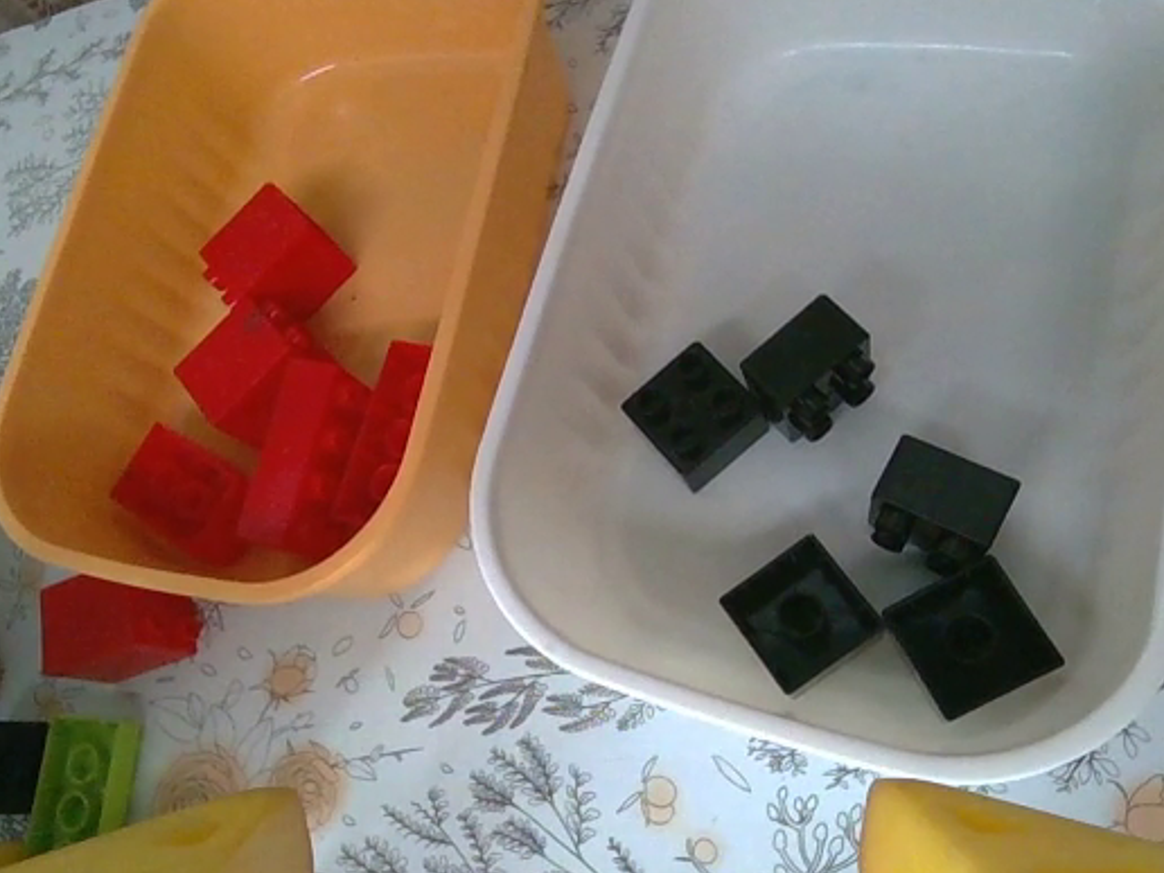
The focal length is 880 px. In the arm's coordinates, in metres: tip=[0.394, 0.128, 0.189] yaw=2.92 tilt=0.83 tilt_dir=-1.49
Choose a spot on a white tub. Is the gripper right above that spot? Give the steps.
White tub: at (930, 156)
Going straight down, the gripper lands at: (768, 811)
Error right in the image ≈ 0.070 m
Error up in the image ≈ 0.199 m
Image right, in the arm's axes = (cos(yaw), sin(yaw)) = (cos(2.92), sin(2.92)) = (-0.976, 0.220)
Image up, in the arm's axes = (-sin(yaw), cos(yaw)) = (-0.220, -0.976)
Move = error right * image right + error up * image up = 0.070 * (-0.976, 0.220) + 0.199 * (-0.220, -0.976) = (-0.112, -0.179) m
New position = tip + move = (0.394, 0.128) + (-0.112, -0.179) = (0.282, -0.051) m
Distance to move = sqrt((-0.112)^2 + (-0.179)^2) = 0.211 m
Lined up (within 0.02 m)? 0.211 >= 0.02, so no
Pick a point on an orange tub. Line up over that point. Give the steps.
Orange tub: at (366, 89)
Going straight down, the gripper lands at: (768, 811)
Error right in the image ≈ -0.138 m
Error up in the image ≈ 0.284 m
Image right, in the arm's axes = (cos(yaw), sin(yaw)) = (cos(2.92), sin(2.92)) = (-0.976, 0.220)
Image up, in the arm's axes = (-sin(yaw), cos(yaw)) = (-0.220, -0.976)
Move = error right * image right + error up * image up = -0.138 * (-0.976, 0.220) + 0.284 * (-0.220, -0.976) = (0.072, -0.308) m
New position = tip + move = (0.394, 0.128) + (0.072, -0.308) = (0.466, -0.180) m
Distance to move = sqrt(0.072^2 + (-0.308)^2) = 0.316 m
Lined up to begin with (within 0.02 m)? 0.316 >= 0.02, so no
